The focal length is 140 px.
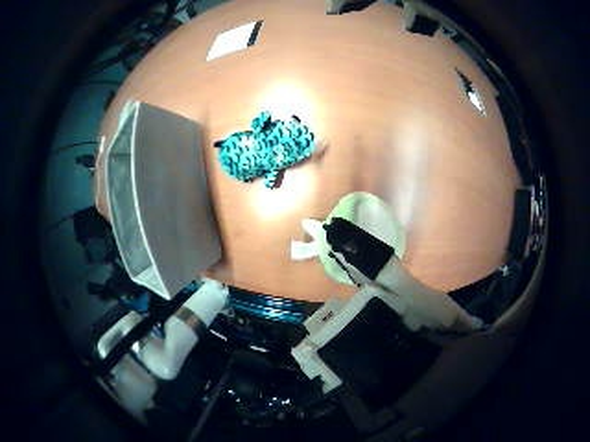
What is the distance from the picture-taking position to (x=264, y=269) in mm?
299

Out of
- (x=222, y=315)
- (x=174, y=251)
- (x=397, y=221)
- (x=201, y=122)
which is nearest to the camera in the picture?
(x=397, y=221)

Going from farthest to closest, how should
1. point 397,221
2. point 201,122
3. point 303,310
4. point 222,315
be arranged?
point 222,315 > point 303,310 > point 201,122 > point 397,221

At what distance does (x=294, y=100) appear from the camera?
0.680ft

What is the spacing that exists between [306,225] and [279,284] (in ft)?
0.551

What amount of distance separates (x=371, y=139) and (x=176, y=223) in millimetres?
368

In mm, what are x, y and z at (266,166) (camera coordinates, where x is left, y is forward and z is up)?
(37, 199, 75)

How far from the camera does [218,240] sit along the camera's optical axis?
0.966ft

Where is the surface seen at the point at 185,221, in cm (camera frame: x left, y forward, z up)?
(18.8, 20.9, -0.9)

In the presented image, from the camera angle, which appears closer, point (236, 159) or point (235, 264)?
point (236, 159)

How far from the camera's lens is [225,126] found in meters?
0.237

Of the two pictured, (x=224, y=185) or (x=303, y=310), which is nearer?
(x=224, y=185)

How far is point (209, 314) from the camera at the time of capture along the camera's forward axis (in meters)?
0.300

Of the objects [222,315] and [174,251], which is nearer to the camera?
[174,251]

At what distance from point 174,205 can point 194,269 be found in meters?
0.122

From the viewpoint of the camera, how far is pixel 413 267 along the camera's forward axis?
9.49 inches

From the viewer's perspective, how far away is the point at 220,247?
11.70 inches

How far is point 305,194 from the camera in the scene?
0.246m

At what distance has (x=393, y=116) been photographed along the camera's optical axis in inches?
7.23

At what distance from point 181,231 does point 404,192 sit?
0.412 meters

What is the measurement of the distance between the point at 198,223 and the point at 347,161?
30.2cm

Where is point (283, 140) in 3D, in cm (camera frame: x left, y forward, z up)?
(1.0, 16.9, 10.1)

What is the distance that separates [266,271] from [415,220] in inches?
13.44
